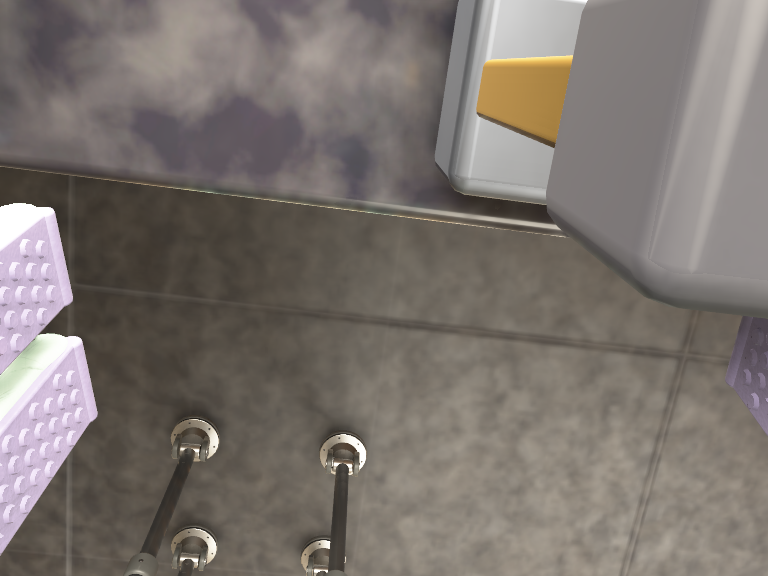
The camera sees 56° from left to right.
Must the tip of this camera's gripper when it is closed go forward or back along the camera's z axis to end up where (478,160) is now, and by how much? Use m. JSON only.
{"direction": "forward", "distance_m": 0.198}

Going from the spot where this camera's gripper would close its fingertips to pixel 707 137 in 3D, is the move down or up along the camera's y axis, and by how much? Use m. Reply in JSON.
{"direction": "up", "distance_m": 0.022}

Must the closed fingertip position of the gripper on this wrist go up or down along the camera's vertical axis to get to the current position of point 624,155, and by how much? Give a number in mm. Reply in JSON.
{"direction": "up", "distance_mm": 23}

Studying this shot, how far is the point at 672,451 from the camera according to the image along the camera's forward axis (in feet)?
4.92

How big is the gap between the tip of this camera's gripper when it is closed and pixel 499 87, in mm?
112

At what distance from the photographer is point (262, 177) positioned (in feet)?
1.34

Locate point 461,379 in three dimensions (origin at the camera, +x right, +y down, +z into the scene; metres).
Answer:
(0.155, 0.183, 1.435)

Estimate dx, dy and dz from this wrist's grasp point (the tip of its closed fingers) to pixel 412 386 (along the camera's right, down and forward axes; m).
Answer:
(0.053, 0.190, 1.304)

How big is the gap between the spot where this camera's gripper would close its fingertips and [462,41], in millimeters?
246

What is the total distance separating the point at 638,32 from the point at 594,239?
0.03 m

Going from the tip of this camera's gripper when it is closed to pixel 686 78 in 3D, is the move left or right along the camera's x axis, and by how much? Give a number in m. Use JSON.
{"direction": "right", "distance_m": 0.027}

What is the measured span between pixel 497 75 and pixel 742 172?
0.518 feet

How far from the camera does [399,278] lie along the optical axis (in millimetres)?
1369

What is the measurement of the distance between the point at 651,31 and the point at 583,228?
1.06 inches

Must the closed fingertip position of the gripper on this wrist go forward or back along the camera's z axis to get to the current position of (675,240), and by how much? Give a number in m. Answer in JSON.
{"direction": "back", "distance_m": 0.057}

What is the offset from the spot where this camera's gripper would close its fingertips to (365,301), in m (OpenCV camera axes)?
(-0.039, 0.019, 1.248)

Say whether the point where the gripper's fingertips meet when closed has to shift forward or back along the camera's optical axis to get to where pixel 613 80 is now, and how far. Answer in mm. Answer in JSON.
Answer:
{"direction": "back", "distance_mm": 40}

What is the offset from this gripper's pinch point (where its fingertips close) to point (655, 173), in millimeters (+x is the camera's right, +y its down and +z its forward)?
(26, -19, -55)

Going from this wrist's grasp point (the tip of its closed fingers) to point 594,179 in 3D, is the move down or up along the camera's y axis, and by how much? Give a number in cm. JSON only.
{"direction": "up", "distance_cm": 2.1}

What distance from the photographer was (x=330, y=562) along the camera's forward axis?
1.13 metres
